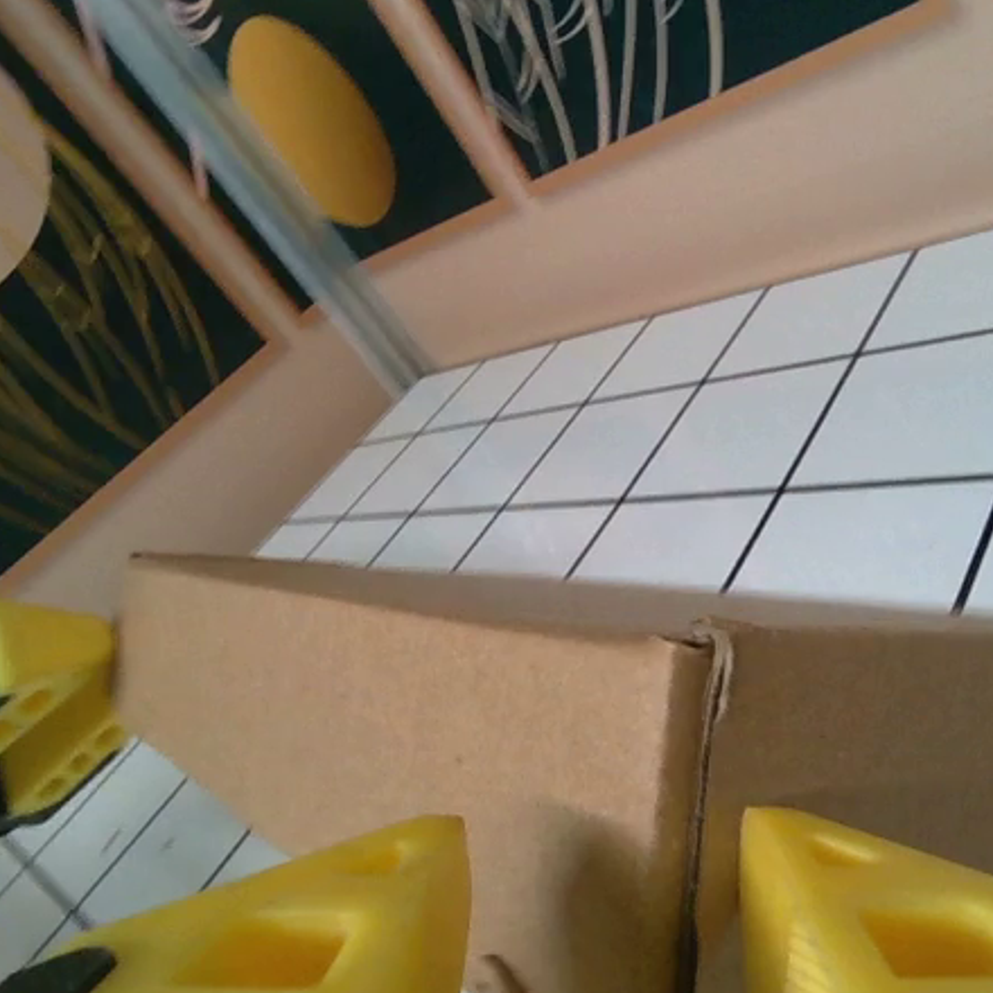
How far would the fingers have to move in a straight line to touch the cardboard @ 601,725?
approximately 1.4cm

